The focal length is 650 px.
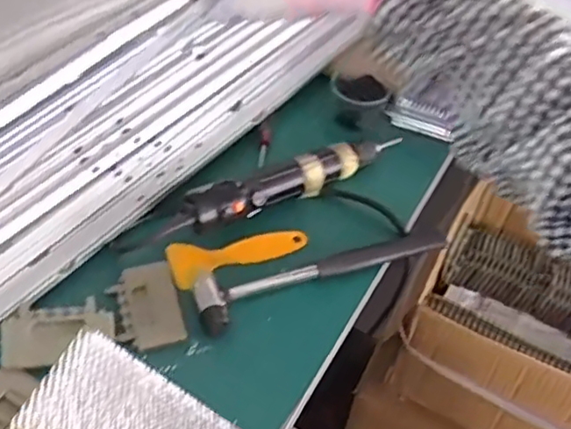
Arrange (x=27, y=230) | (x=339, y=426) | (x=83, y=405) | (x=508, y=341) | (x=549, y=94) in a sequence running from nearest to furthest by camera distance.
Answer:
(x=549, y=94) → (x=83, y=405) → (x=27, y=230) → (x=508, y=341) → (x=339, y=426)

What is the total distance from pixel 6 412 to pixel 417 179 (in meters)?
0.463

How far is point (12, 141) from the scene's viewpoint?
59.4 cm

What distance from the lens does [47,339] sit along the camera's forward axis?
53.5 cm

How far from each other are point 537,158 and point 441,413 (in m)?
0.461

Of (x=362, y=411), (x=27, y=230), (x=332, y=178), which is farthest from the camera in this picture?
(x=362, y=411)

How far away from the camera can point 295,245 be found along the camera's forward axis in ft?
2.055

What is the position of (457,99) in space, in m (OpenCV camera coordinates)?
(0.120, -0.079, 0.458)

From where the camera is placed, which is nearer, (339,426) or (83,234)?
(83,234)

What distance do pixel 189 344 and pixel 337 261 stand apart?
0.153 m

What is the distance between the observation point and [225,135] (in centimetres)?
67.4

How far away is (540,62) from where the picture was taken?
1.319 ft

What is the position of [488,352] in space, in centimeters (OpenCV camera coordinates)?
(22.2, 15.0, 69.2)

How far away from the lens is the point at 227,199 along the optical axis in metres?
0.600

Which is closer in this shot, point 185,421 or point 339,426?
point 185,421

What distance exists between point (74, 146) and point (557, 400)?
551 millimetres

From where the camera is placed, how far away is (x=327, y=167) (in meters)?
0.657

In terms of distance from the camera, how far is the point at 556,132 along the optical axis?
1.258ft

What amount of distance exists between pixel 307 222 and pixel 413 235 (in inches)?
4.13

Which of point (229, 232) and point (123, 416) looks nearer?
point (123, 416)

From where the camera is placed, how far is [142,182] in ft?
2.082

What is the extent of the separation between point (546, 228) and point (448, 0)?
0.164 meters

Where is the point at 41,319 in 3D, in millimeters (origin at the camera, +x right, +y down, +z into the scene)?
(-202, 88, 540)
